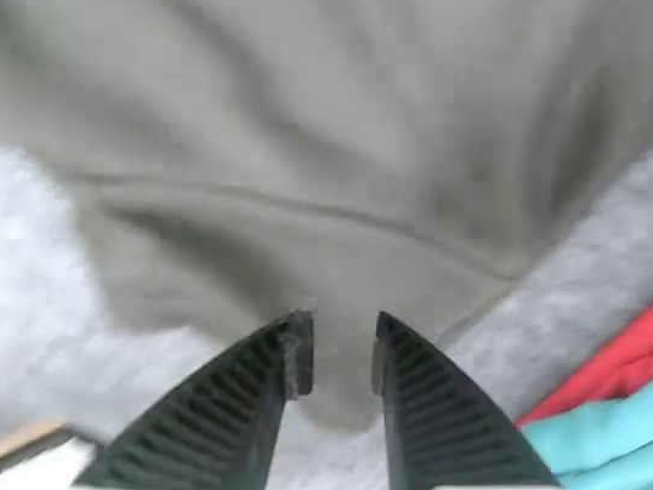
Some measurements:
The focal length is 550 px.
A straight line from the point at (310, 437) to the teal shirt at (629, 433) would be 12 centimetres long.
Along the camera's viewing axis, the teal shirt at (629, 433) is 17 centimetres out.
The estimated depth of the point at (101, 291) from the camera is 19 centimetres.
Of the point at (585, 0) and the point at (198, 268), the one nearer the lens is the point at (585, 0).
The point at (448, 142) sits 15 centimetres from the camera.
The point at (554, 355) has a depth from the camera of 19 centimetres.
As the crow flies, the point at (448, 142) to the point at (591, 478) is 12 centimetres.
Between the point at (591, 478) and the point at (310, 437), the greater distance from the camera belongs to the point at (310, 437).
